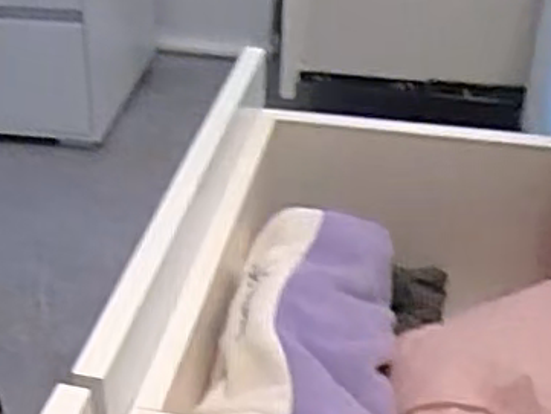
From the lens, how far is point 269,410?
0.593 m

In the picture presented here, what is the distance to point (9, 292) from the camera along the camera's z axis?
1.220 meters

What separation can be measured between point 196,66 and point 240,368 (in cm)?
127.5

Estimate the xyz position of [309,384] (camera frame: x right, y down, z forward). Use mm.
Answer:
(21, 118, 617)

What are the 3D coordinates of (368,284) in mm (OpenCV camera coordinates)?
(75, 63, 753)

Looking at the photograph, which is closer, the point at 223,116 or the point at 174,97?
the point at 223,116

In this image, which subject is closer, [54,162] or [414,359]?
[414,359]

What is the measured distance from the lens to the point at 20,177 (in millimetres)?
1420

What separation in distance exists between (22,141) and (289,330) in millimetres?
922

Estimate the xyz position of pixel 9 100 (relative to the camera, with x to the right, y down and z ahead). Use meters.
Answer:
(-0.433, -0.174, 1.422)

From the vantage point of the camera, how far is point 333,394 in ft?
2.041

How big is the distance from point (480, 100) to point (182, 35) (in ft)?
2.160

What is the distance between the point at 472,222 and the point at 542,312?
206 millimetres

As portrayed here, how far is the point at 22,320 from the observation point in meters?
1.133

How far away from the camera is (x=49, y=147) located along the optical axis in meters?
1.451

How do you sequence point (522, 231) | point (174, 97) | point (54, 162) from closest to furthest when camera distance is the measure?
point (522, 231), point (54, 162), point (174, 97)

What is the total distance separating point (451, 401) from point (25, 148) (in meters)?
0.978

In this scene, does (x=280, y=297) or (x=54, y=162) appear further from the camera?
(x=54, y=162)

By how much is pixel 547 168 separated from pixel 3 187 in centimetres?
87.3

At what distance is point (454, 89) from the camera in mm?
1412

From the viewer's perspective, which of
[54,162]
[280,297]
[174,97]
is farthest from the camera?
[174,97]

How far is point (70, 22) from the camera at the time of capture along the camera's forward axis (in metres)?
1.332

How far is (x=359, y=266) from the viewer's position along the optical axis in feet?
2.481
